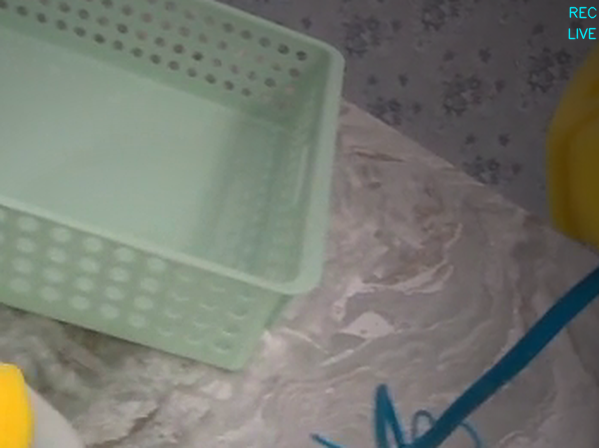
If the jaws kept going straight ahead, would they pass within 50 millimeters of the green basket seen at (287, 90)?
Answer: no
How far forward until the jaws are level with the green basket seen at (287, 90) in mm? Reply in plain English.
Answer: Moving straight along its axis, the tool tip reaches the level of the green basket seen at (287, 90) after 426 millimeters.
